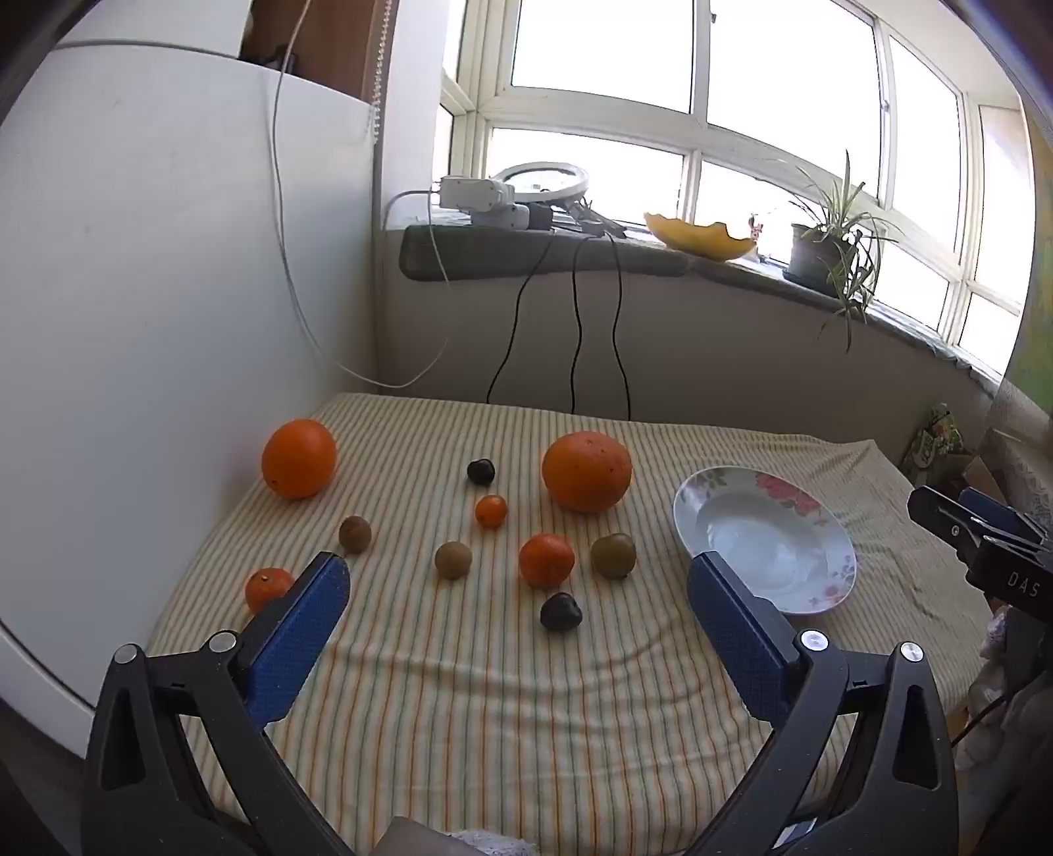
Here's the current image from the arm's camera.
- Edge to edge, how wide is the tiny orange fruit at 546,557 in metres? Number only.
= 0.04
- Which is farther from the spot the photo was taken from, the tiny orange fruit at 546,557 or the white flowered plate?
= white flowered plate
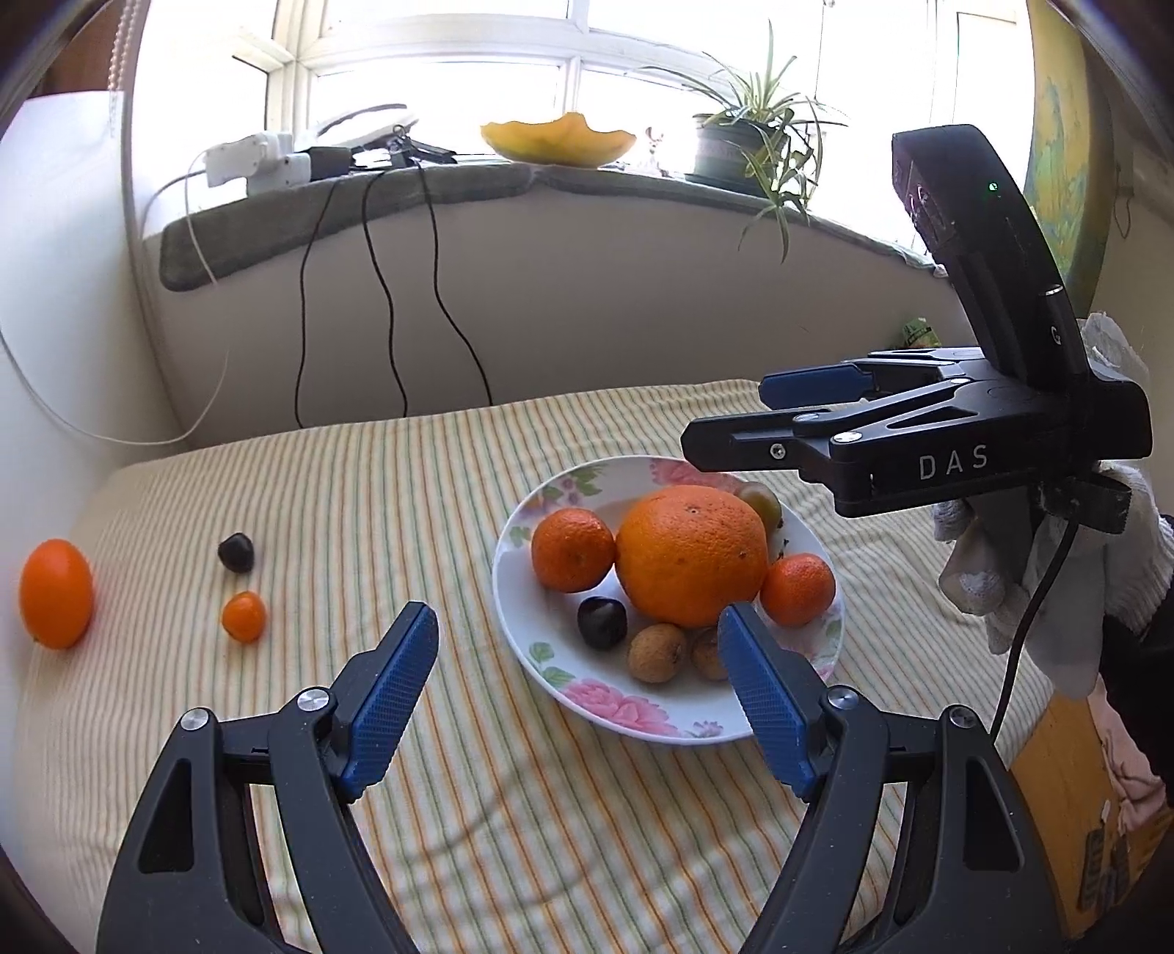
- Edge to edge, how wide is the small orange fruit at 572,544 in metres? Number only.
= 0.04
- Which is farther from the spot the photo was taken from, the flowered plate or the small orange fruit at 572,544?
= small orange fruit
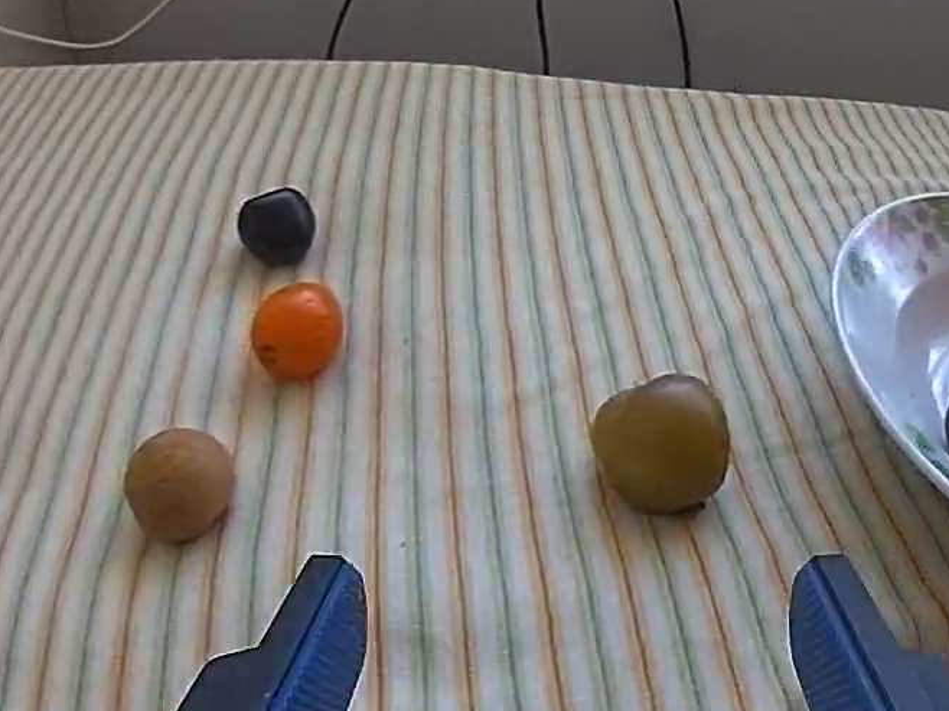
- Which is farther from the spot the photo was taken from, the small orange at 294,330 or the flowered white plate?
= flowered white plate
